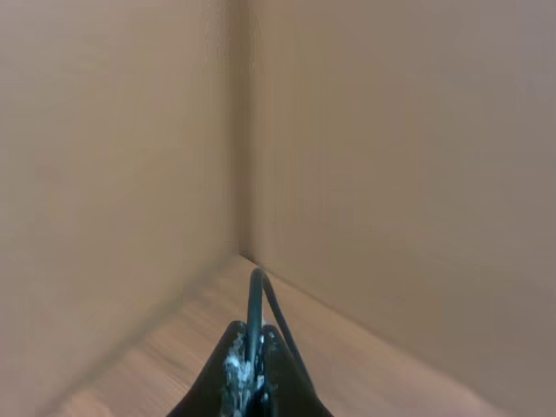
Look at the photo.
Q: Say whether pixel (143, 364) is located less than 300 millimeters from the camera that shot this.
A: no
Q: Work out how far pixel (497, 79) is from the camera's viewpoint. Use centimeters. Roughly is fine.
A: 39 centimeters
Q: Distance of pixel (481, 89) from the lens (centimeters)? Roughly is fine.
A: 40 centimeters
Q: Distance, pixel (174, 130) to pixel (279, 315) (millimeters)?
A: 385 millimeters
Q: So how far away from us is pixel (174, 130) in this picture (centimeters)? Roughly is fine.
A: 56 centimeters
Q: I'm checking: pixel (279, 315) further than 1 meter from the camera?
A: no
